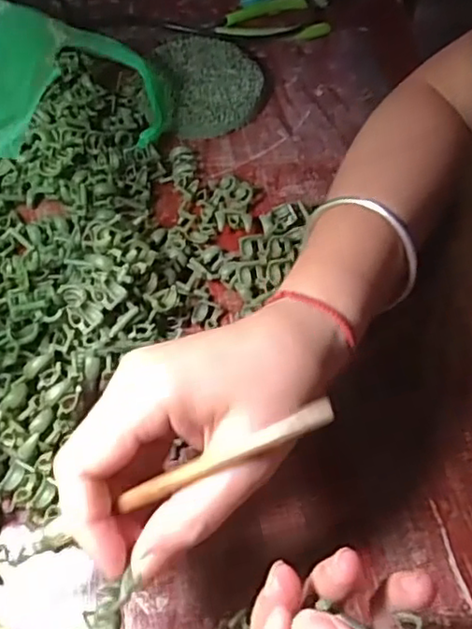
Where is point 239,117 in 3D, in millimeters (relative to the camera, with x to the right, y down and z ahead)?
(3, -155, 477)

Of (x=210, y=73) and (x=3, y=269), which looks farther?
(x=210, y=73)

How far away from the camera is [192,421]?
24.6 cm

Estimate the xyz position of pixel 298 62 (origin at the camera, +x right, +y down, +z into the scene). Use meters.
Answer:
(0.055, -0.222, 0.532)

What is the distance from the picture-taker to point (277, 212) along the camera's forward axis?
417 mm

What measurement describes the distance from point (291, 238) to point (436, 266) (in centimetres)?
9.5

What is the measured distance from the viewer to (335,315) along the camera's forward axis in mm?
279

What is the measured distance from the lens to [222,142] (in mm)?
476

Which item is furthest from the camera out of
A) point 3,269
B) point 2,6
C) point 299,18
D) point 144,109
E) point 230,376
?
point 299,18

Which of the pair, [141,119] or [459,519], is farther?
[141,119]

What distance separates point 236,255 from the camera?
42.0 centimetres

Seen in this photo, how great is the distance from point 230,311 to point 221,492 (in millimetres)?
166

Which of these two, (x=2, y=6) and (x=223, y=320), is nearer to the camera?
(x=2, y=6)

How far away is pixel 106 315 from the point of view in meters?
0.34

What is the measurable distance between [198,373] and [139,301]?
0.14 meters

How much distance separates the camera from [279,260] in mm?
395

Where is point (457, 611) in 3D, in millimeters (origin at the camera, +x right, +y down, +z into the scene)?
(104, 139, 317)

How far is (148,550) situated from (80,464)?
0.04m

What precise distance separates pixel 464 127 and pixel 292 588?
256 mm

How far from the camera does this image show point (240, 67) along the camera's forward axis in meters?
0.49

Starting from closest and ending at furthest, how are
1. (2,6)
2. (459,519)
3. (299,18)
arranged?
1. (2,6)
2. (459,519)
3. (299,18)

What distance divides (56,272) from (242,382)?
0.629ft

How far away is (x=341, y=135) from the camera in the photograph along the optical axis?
1.595 ft
